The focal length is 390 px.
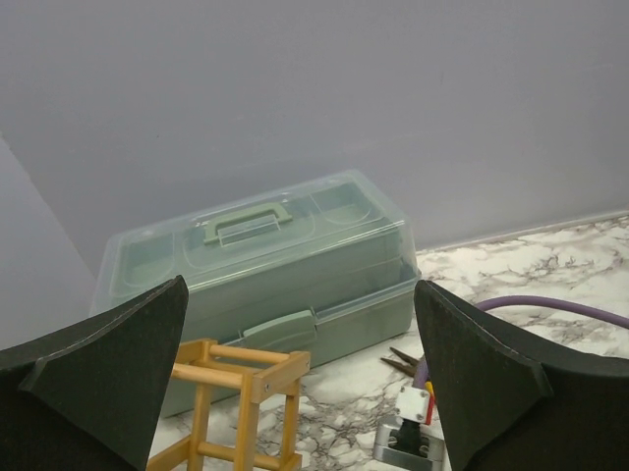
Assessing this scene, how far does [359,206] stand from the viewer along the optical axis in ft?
1.85

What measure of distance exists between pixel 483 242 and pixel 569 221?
0.625 ft

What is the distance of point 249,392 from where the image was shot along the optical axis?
0.29 metres

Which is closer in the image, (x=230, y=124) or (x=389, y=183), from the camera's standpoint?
(x=230, y=124)

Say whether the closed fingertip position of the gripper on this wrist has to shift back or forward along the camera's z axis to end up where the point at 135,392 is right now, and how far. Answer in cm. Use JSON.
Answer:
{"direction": "back", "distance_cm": 4.2}

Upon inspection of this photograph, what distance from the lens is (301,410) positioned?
52.6 cm

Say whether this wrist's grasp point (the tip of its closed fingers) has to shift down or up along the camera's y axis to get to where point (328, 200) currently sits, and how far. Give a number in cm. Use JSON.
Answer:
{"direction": "up", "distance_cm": 7.8}

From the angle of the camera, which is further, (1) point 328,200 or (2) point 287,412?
(1) point 328,200

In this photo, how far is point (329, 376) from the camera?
565mm

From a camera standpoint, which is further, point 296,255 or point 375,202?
point 375,202

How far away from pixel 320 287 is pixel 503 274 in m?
0.38

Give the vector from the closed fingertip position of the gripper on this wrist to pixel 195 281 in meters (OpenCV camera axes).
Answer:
(-0.138, 0.029, 0.305)

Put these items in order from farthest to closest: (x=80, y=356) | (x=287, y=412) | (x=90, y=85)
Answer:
(x=90, y=85), (x=287, y=412), (x=80, y=356)

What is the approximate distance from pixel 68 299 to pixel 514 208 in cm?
81.6

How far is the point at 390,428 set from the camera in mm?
232

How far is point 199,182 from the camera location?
0.64 meters

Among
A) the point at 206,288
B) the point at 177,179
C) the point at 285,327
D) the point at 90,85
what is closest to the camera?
the point at 206,288

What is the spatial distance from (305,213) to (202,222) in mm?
148

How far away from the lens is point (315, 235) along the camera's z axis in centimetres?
49.5

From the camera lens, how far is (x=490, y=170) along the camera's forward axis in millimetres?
701

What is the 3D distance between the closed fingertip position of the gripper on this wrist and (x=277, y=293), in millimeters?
338

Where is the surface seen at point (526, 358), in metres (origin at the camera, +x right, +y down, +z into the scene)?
(0.041, 0.023, 0.074)

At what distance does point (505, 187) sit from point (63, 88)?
0.75 meters

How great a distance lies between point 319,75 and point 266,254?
11.47 inches

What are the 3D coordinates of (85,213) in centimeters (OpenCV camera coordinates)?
(-38.9, -4.5, 63.8)

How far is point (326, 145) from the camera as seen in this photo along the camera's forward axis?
63.6 cm

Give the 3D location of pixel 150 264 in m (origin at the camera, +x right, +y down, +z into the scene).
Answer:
(-0.212, 0.031, 0.488)
